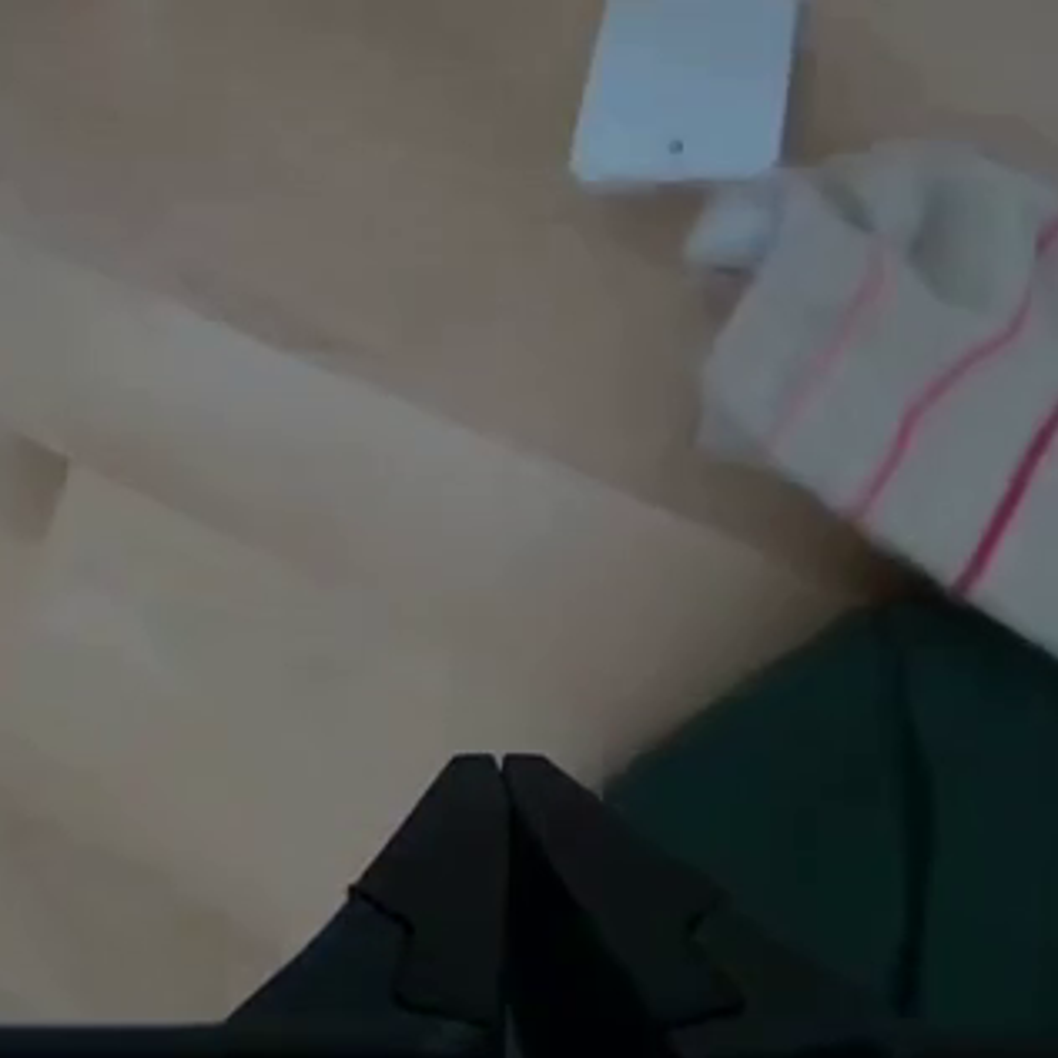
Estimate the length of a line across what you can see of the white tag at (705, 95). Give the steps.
Physical size ≈ 3.5 cm
Edges: (584, 95), (788, 95)
Size in the image = 788 - 584 = 204 px
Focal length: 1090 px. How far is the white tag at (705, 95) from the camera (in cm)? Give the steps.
Depth = focal length · physical size / size in the image = 1090 · 3.5 / 204 = 18.7 cm
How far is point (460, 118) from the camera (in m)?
0.224
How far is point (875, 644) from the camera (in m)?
0.187
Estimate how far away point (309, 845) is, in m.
0.256
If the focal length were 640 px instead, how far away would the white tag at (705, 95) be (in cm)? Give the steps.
Depth = focal length · physical size / size in the image = 640 · 3.5 / 204 = 11.0 cm
